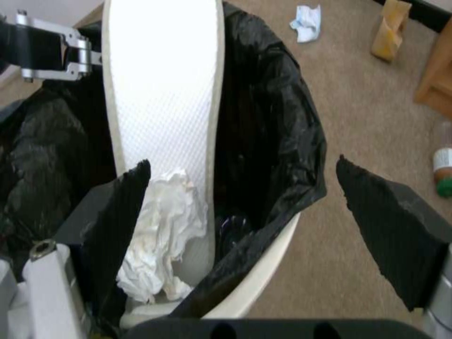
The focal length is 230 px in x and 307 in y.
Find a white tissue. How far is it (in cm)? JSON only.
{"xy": [306, 22], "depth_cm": 81.8}
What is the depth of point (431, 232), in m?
0.072
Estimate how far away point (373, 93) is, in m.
0.719
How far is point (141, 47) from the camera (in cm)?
20.3
